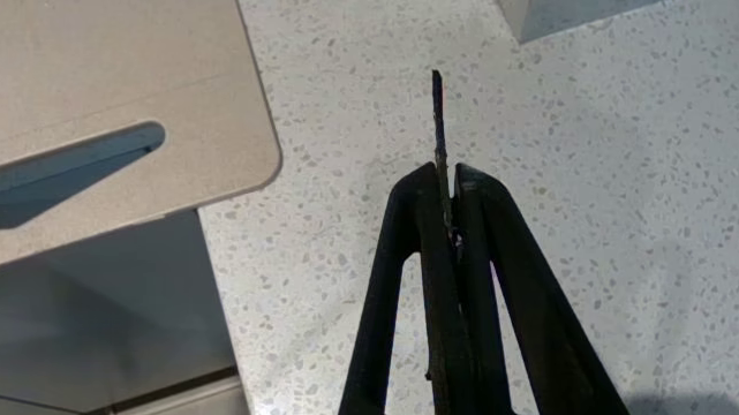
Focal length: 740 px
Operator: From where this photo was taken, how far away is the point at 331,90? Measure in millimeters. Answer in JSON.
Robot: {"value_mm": 336}
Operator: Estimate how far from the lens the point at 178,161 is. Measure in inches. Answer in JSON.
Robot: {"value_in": 12.9}
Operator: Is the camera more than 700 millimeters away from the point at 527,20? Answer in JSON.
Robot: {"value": false}
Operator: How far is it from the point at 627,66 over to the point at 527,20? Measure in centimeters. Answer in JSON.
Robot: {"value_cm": 5.0}
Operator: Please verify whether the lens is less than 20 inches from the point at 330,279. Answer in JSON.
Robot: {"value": true}
